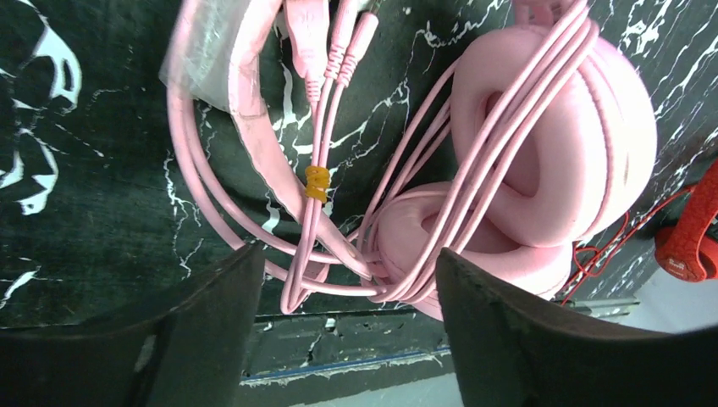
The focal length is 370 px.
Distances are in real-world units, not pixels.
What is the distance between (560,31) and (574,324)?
10.9cm

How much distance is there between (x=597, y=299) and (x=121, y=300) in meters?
0.65

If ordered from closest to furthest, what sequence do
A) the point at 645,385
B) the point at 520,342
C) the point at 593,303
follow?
1. the point at 645,385
2. the point at 520,342
3. the point at 593,303

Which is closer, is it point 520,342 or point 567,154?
point 520,342

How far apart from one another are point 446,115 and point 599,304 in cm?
56.2

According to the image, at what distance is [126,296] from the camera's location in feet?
0.65

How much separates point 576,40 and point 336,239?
0.12 metres

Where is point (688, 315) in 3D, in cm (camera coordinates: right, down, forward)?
(57.9, 18.5, 62.2)

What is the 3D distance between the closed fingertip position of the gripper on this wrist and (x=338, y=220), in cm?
8.5

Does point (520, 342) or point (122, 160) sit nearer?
point (520, 342)

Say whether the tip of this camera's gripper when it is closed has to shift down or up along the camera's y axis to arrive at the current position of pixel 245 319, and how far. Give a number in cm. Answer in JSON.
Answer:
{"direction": "down", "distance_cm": 2.3}

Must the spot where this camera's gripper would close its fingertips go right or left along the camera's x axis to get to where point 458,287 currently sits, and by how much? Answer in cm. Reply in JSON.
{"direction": "right", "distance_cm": 3.6}

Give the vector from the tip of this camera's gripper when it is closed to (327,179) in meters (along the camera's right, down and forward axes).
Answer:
(-0.008, -0.029, 0.004)

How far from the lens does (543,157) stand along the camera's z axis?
0.14 metres

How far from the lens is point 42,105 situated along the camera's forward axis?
13.5cm

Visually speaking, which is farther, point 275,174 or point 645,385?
point 275,174

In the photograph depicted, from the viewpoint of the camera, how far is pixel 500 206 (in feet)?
0.58

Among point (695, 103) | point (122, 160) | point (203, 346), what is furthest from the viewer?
point (695, 103)

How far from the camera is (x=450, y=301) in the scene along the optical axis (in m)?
0.12

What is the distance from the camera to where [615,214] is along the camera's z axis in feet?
0.48

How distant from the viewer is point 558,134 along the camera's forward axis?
0.438 ft

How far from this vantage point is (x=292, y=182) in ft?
0.48

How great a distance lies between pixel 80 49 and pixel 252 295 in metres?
0.11

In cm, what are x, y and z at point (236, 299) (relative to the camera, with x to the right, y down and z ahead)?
(-3.8, 3.1, 12.1)

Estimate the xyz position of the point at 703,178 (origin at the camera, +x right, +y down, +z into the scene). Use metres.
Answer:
(0.432, -0.035, 0.445)

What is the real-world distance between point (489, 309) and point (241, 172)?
139mm

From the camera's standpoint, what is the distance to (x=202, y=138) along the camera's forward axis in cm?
16.8
